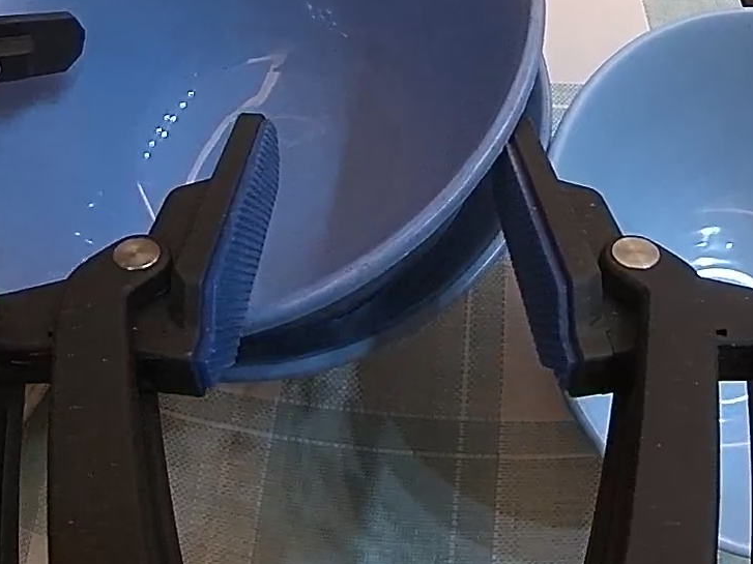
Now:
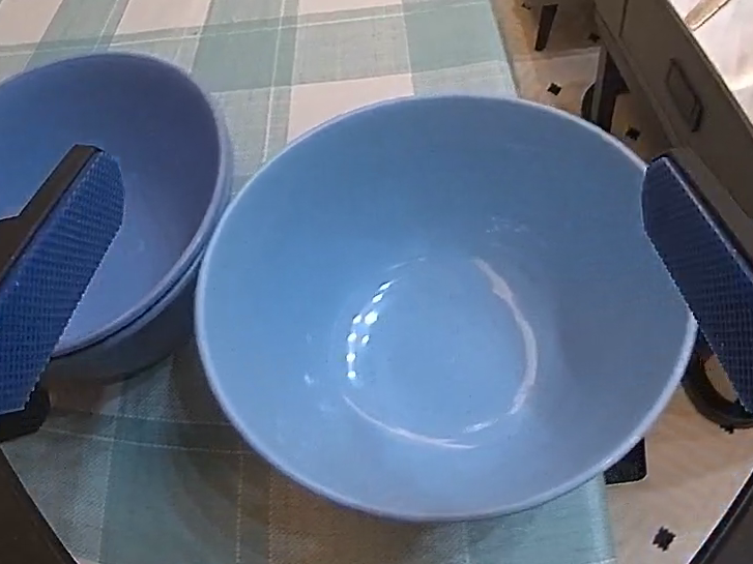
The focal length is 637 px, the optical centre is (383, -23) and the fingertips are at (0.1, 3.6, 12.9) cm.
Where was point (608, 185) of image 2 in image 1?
out of view
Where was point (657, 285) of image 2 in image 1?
out of view
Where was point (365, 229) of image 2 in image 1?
[681, 158]
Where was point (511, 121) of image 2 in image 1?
out of view
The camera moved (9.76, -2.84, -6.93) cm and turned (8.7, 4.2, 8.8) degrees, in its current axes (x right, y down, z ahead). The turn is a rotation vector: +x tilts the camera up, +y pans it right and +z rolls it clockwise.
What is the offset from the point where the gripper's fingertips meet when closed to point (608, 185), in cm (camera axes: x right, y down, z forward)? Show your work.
In image 1: out of view, so can't triangulate
Estimated depth: about 22.1 cm
Right of the camera: about 8.5 cm
Down from the camera: about 7.9 cm
From the fingertips = (right, down, depth) - fingertips = (8.5, 7.9, 22.1) - (0.1, 3.6, 12.9) = (8.4, 4.3, 9.2) cm
Between the fingers? no
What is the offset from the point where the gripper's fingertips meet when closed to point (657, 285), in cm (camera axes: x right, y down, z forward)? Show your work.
In image 1: out of view, so can't triangulate
Estimated depth: about 18.6 cm
Right of the camera: about 9.5 cm
Down from the camera: about 10.7 cm
From the fingertips = (right, down, depth) - fingertips = (9.5, 10.7, 18.6) - (0.1, 3.6, 12.9) = (9.4, 7.1, 5.7) cm
Between the fingers? no
